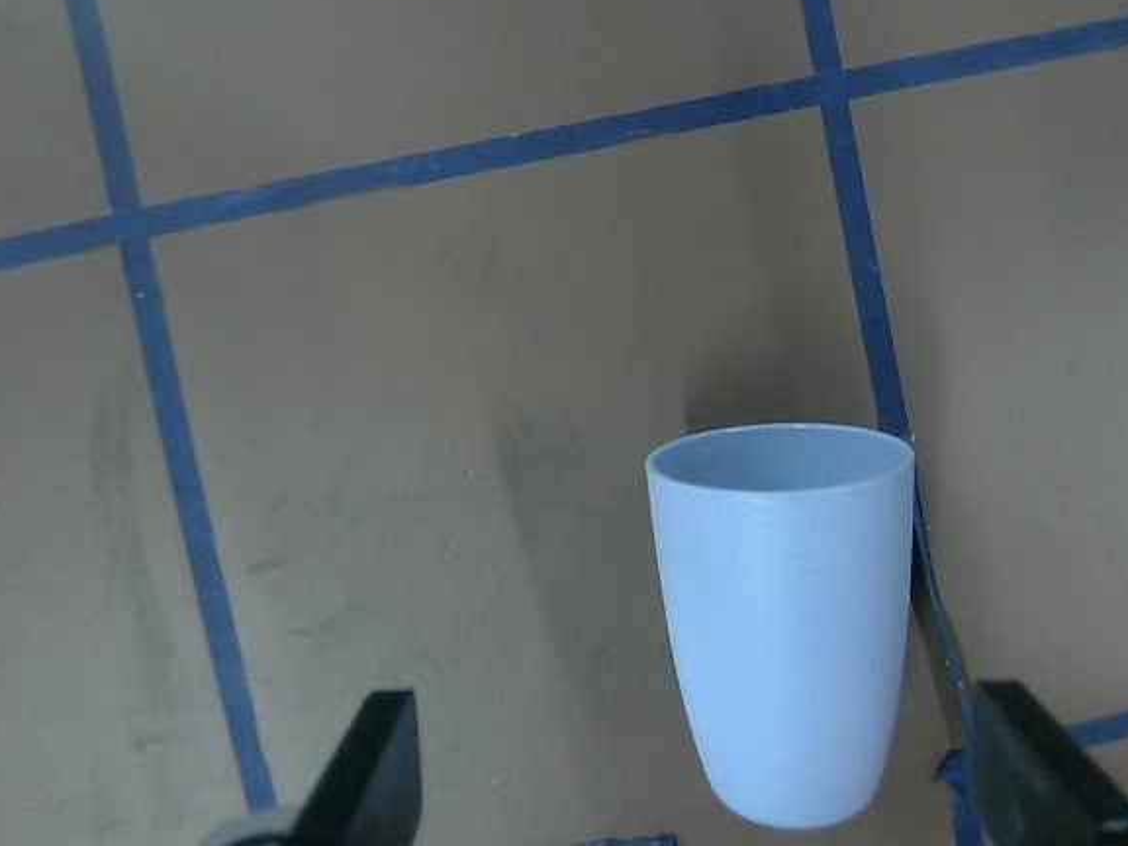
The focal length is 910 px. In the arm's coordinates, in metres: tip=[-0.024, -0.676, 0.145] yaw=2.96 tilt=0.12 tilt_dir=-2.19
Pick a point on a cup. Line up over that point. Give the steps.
Cup: at (780, 521)
Going straight down, the gripper lands at: (638, 551)
Gap right in the image ~ 0.033 m
Gap up in the image ~ 0.021 m
Image right, in the arm's axes = (cos(yaw), sin(yaw)) = (cos(2.96), sin(2.96)) = (-0.984, 0.181)
Image up, in the arm's axes = (-sin(yaw), cos(yaw)) = (-0.181, -0.984)
Move = gap right * image right + gap up * image up = 0.033 * (-0.984, 0.181) + 0.021 * (-0.181, -0.984) = (-0.036, -0.015) m
New position = tip + move = (-0.024, -0.676) + (-0.036, -0.015) = (-0.060, -0.691) m
Distance to move = sqrt((-0.036)**2 + (-0.015)**2) = 0.039 m
Lined up before the move (within 0.02 m)? 0.039 >= 0.02, so no
